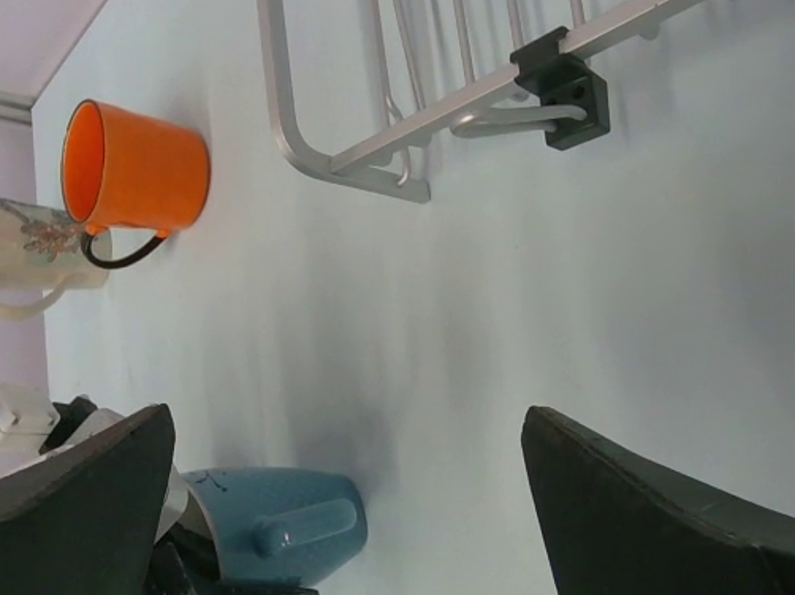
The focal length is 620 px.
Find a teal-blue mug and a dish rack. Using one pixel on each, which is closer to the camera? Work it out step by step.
Teal-blue mug: at (287, 526), depth: about 28.5 cm
Dish rack: at (547, 67), depth: about 19.9 cm
Depths: 19.9 < 28.5
Closer to the camera: dish rack
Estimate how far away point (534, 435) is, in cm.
14.0
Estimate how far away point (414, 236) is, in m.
0.334
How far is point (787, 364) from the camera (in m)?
0.211
